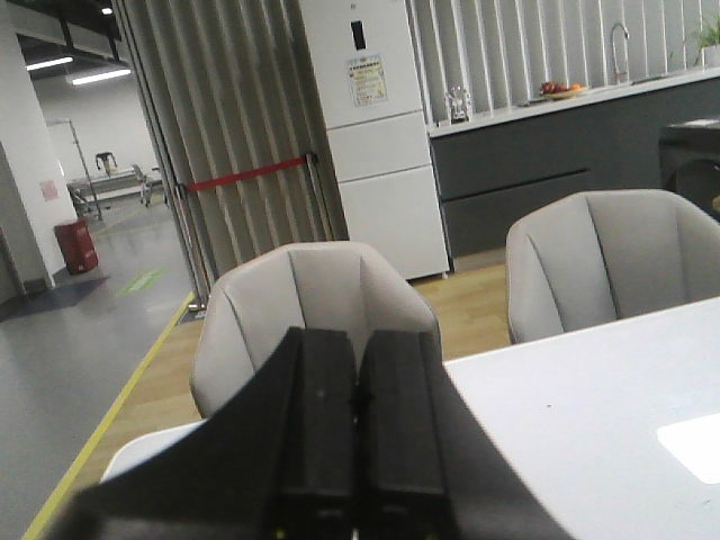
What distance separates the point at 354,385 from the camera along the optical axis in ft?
0.32

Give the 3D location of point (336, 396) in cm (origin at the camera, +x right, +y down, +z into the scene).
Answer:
(-0.4, 2.5, 9.2)

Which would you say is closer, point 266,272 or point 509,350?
point 509,350

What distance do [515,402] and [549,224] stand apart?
0.47 m

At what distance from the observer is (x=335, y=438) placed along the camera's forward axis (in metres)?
0.08

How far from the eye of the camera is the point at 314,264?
1.18m

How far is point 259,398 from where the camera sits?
0.09 m

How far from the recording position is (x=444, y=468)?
0.247 feet

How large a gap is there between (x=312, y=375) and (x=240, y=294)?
106.4cm

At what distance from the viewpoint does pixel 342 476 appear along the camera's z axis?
0.07 m

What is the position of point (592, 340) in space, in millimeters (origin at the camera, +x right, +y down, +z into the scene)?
(362, 149, 869)

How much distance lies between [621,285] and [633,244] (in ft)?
0.27

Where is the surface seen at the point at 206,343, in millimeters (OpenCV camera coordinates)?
(-296, 189, 1061)

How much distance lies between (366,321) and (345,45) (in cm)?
228.7

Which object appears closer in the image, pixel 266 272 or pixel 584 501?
pixel 584 501

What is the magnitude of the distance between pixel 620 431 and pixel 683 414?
0.08 m

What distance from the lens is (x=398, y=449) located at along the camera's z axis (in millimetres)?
79

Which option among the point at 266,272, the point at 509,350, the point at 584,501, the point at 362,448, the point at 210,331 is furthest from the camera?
the point at 266,272

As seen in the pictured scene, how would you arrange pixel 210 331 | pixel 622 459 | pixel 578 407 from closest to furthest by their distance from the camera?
pixel 622 459
pixel 578 407
pixel 210 331

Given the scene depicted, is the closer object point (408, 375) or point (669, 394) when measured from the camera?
point (408, 375)

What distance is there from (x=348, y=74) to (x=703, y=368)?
265.3cm

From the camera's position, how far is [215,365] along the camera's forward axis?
1042 millimetres

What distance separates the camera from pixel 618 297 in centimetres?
109.7
